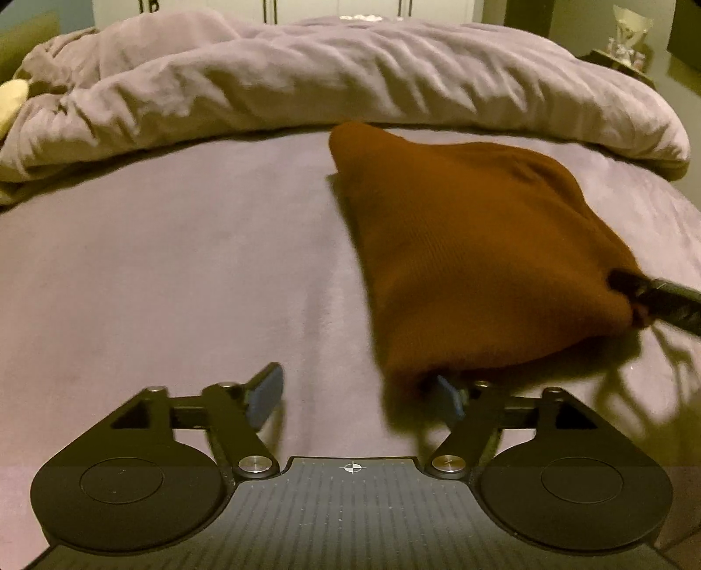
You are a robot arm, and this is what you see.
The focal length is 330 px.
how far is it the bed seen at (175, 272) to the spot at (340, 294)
Roughly 13.8 cm.
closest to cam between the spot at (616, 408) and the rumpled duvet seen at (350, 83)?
The spot at (616, 408) is in front.
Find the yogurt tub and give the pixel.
I'd need a view that shows the yogurt tub, and this one doesn't.
